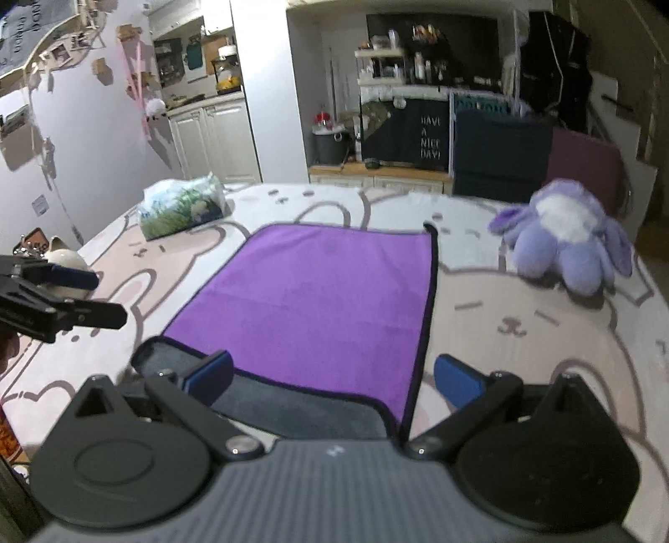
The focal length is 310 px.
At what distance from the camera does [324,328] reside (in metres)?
0.329

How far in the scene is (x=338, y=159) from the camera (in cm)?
218.5

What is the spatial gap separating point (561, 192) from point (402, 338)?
34.0 cm

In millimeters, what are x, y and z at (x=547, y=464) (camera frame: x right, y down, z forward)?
(41, 35, 42)

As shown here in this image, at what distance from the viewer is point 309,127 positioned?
210.4 cm

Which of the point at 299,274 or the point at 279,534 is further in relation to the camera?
the point at 299,274

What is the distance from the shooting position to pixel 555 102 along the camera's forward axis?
1.225 m

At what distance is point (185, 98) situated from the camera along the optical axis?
249.9cm

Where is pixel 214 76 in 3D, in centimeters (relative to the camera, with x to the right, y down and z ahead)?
(-113.2, -194.7, 228.8)

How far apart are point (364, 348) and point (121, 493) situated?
0.279 meters

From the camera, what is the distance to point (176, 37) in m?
2.072

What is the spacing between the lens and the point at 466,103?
155.5cm

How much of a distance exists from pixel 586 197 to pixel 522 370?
12.14 inches

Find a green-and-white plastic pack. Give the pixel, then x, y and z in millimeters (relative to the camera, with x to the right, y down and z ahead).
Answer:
[184, 207], at (-284, -144, 528)

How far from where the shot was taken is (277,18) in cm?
148.5

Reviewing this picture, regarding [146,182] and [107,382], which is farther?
[146,182]

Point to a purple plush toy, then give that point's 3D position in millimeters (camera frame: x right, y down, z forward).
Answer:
[573,242], at (301, -51, 306)

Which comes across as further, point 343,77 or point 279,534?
point 343,77

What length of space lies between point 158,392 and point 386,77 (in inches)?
84.92
